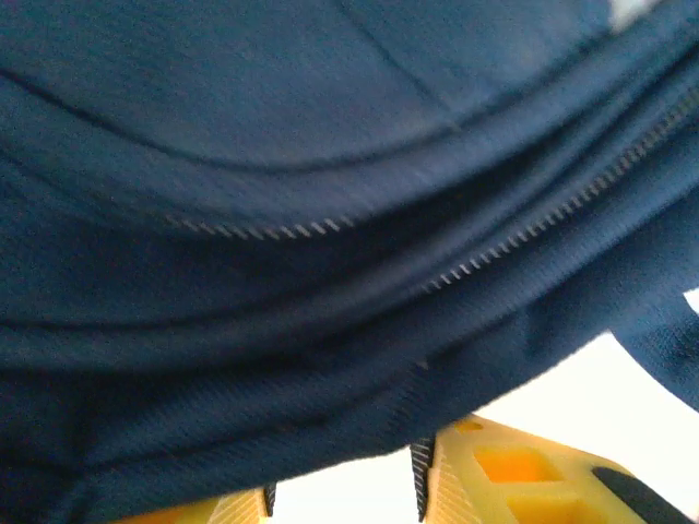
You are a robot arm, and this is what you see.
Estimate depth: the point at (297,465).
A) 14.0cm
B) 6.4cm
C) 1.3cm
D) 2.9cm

B) 6.4cm

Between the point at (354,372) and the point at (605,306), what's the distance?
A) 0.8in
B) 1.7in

B) 1.7in

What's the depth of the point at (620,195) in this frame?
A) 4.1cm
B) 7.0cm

B) 7.0cm

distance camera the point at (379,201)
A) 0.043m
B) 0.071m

B) 0.071m

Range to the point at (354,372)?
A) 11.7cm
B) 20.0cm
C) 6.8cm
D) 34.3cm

C) 6.8cm

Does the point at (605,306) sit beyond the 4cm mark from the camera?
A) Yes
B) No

A) Yes

